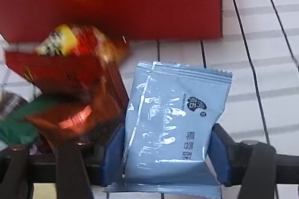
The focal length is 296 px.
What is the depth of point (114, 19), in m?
0.305
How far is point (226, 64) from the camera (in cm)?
30.3
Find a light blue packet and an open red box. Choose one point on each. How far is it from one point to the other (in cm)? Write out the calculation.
Light blue packet: at (173, 123), depth ≈ 13.1 cm
Open red box: at (109, 0), depth ≈ 28.0 cm
Offset across the image ≈ 10.5 cm
Depth offset = 28.0 - 13.1 = 14.9 cm
Distance = sqrt(offset across the image^2 + depth offset^2) = sqrt(10.5^2 + 14.9^2) = 18.2 cm
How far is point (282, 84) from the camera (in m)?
0.279
